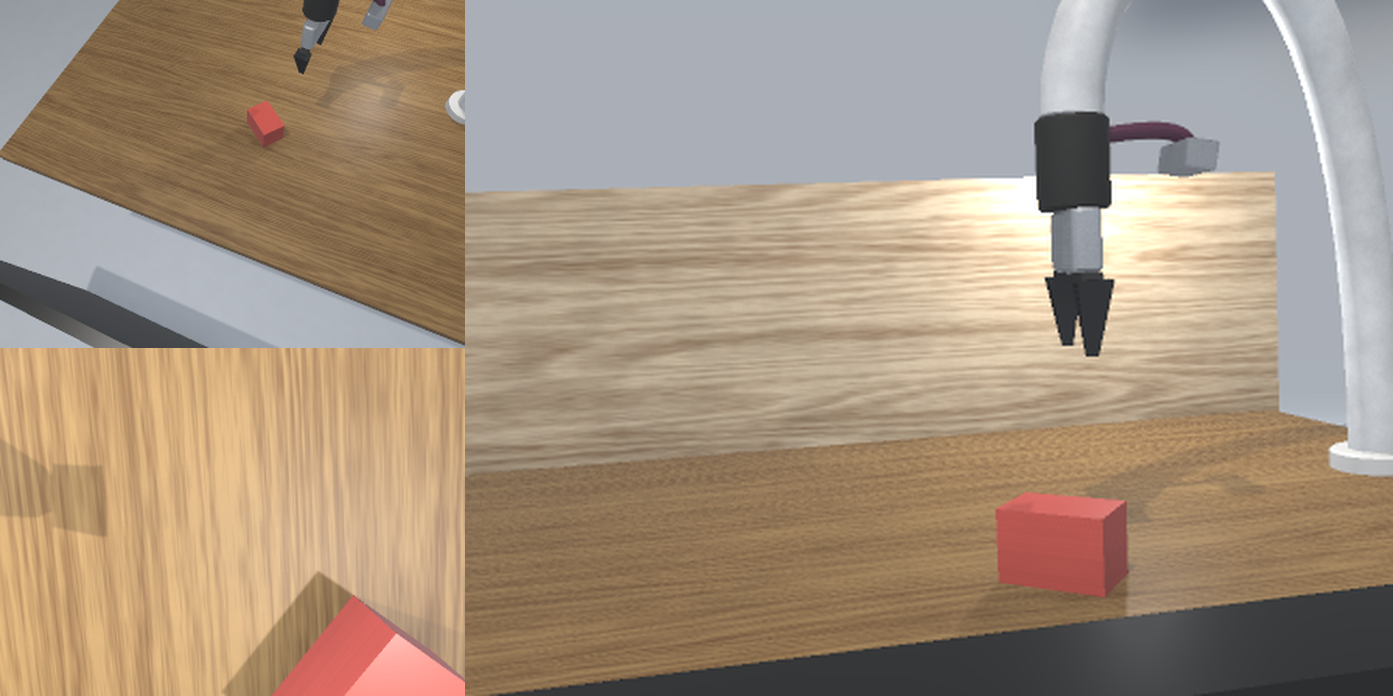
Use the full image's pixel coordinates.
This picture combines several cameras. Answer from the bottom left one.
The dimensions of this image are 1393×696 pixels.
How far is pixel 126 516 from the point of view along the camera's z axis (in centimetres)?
29.5

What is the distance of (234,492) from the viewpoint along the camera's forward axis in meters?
0.300

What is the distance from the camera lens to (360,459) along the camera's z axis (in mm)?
305

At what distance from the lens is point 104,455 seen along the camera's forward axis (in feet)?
0.945

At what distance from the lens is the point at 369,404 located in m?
0.301

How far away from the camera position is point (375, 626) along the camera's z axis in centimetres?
28.2

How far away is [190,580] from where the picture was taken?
1.001ft
